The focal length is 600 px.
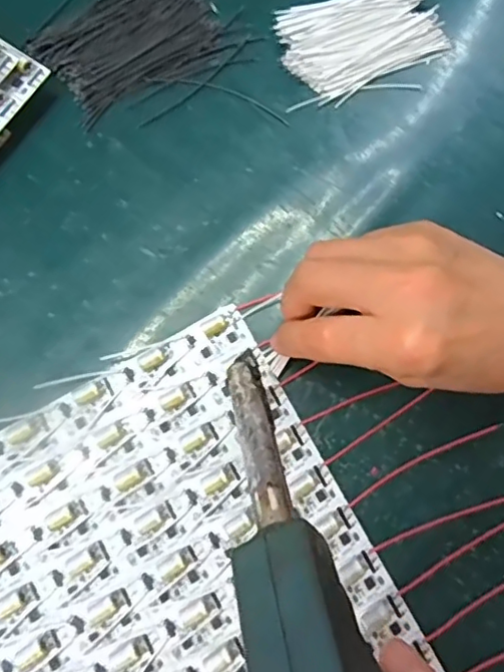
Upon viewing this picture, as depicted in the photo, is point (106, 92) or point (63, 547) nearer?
point (63, 547)

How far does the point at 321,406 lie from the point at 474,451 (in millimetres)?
81

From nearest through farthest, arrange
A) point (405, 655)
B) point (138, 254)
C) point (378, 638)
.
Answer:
point (405, 655) < point (378, 638) < point (138, 254)

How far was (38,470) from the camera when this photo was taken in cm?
30.4

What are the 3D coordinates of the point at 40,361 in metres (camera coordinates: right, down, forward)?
(-0.106, 0.012, 0.313)

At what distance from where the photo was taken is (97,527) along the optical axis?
0.300m

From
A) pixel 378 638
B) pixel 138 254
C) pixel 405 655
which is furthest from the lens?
pixel 138 254

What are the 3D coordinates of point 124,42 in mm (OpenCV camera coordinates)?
(-73, -168, 333)

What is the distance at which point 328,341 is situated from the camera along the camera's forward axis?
257mm

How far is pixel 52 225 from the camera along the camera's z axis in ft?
1.067

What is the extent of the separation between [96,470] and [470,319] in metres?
0.190

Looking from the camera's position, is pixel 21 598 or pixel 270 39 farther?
pixel 270 39

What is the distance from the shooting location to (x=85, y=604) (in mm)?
293

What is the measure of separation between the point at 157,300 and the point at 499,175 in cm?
20.2

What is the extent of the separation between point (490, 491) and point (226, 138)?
0.233 meters

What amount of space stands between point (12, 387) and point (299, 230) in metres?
0.166

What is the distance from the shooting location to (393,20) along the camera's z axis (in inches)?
12.93

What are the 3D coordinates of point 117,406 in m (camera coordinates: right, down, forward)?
(-0.066, 0.034, 0.307)

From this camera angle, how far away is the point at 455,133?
0.325 meters

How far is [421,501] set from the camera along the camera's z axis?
0.298m

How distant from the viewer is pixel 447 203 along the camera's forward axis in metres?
0.319

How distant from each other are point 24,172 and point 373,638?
0.969 ft
